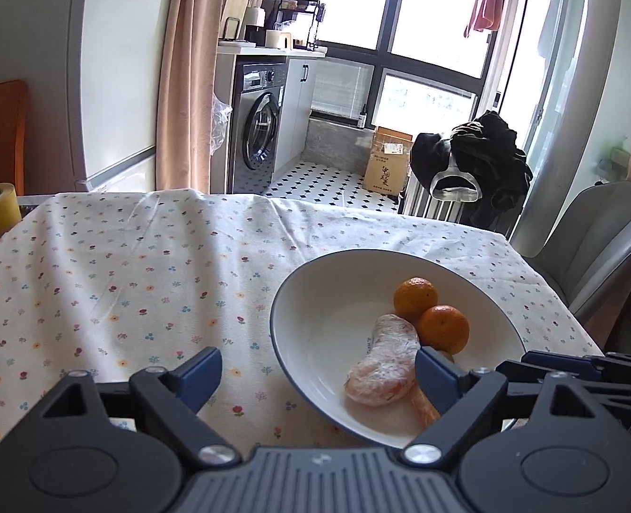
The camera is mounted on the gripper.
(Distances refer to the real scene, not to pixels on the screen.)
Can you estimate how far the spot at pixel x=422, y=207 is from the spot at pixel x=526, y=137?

The real-world distance between the spot at pixel x=526, y=137 and the spot at pixel x=422, y=207 is approximately 65.0 cm.

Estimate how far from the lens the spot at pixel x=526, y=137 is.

From the viewpoint of this photo, the spot at pixel x=526, y=137 is 130.9 cm away.

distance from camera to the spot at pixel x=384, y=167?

The estimated depth of the spot at pixel x=384, y=167 from the camera is 241.0 cm.

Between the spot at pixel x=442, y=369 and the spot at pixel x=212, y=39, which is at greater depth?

Comparing how far the spot at pixel x=442, y=369 and the spot at pixel x=212, y=39 are from the camera, the farther is the spot at pixel x=212, y=39.

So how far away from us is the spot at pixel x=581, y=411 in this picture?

Relative to the camera, the spot at pixel x=581, y=411 sits at a depth of 6.2 cm.

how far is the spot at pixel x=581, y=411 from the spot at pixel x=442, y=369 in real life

As the crow flies, the spot at pixel x=442, y=369 to the spot at pixel x=581, y=411 is 5.7 cm.

